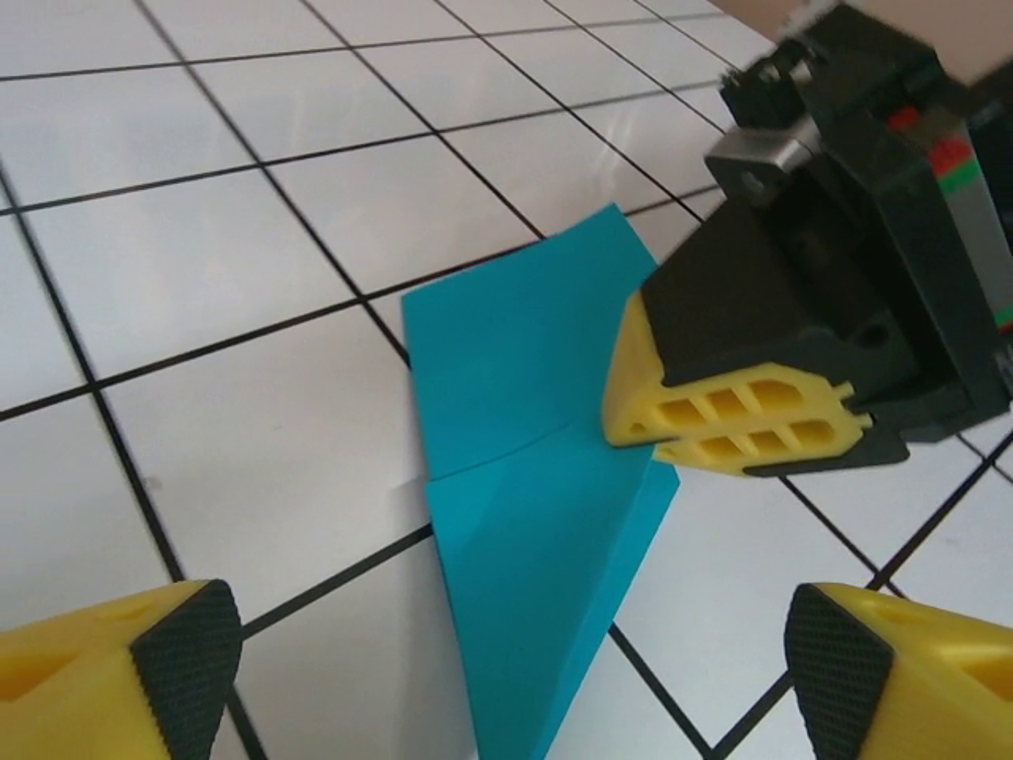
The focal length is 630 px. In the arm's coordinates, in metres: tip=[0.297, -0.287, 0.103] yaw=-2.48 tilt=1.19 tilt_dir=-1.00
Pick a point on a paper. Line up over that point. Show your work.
Paper: pixel (531, 491)
Where the gripper would land: (428, 745)
Error right in the image ≈ 0.021 m
Error up in the image ≈ 0.065 m
Image right, in the arm's axes = (cos(yaw), sin(yaw)) = (cos(-2.48), sin(-2.48)) = (-0.789, -0.614)
Image up, in the arm's axes = (-sin(yaw), cos(yaw)) = (0.614, -0.789)
Move = error right × image right + error up × image up = 0.021 × (-0.789, -0.614) + 0.065 × (0.614, -0.789) = (0.023, -0.064) m
Target = tip + move = (0.297, -0.287) + (0.023, -0.064) = (0.320, -0.351) m
Length of the move = √(0.023² + (-0.064)²) = 0.068 m
Lined up before the move (within 0.02 m)? 0.068 ≥ 0.02, so no
